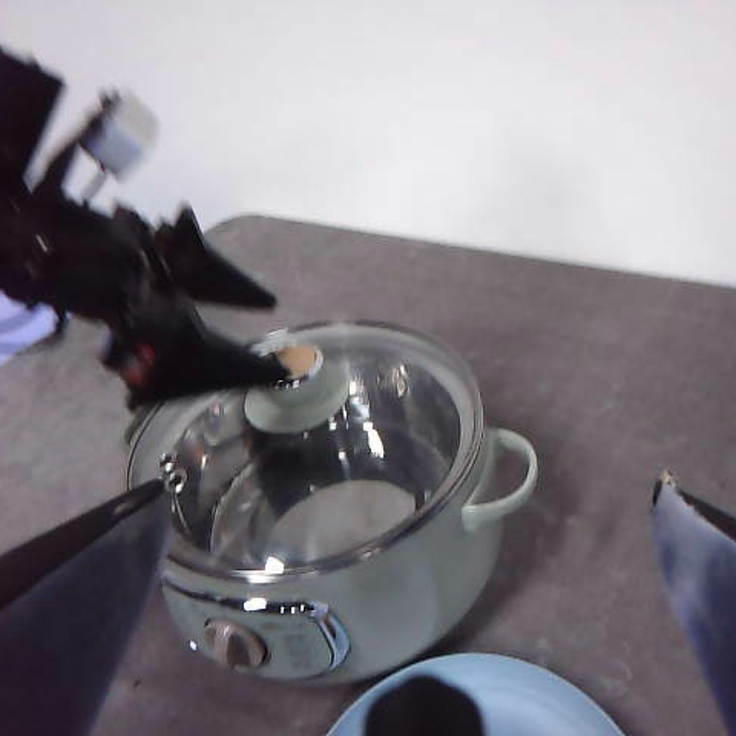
[request] Holding the lid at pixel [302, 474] still, which way must the gripper be shifted, left or right as the camera sees it, to end up at the lid?
[reply] left
[request] If the next step is backing off from the lid, which way, right or left in the camera image, should the gripper head?
[reply] right
